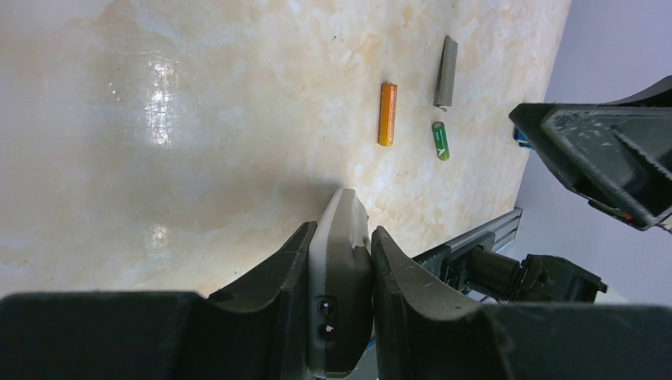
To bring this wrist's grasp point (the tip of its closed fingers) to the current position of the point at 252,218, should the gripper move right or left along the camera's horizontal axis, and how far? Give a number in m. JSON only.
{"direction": "left", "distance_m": 0.047}

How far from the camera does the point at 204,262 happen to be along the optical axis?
16.6cm

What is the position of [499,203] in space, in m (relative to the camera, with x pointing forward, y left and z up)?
(0.583, -0.270, -0.023)

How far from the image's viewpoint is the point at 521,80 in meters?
0.490

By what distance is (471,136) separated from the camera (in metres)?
0.395

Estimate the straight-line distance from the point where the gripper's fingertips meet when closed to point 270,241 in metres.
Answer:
0.063

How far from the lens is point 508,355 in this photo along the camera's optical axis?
31 millimetres

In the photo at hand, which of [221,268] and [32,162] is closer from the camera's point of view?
[32,162]

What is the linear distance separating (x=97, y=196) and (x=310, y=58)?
4.63 inches

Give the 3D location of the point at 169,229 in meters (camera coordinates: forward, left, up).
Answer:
(0.148, 0.075, -0.017)

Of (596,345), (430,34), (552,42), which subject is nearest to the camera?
(596,345)

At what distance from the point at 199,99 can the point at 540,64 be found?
57.2 centimetres

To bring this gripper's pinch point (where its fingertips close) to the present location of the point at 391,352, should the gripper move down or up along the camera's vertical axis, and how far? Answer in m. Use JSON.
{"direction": "down", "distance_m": 0.017}

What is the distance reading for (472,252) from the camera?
48.5 cm

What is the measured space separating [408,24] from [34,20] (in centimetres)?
20.9

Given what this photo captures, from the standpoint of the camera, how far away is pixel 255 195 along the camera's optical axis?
0.179 m

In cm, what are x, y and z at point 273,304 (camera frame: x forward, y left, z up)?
(6.7, 1.3, -2.3)

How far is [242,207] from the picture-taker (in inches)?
6.88

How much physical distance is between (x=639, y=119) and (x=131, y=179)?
0.815 ft

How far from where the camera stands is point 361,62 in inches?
8.44

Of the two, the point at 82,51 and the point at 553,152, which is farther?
the point at 553,152

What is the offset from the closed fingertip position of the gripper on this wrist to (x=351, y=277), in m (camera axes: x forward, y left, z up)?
(-0.044, -0.003, -0.008)

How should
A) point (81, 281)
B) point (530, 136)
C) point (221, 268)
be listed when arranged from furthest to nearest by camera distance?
point (530, 136) → point (221, 268) → point (81, 281)

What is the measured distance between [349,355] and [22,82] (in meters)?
0.128

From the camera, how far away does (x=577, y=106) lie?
7.39 inches

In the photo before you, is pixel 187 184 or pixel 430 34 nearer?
pixel 187 184

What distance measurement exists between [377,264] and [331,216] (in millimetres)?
37
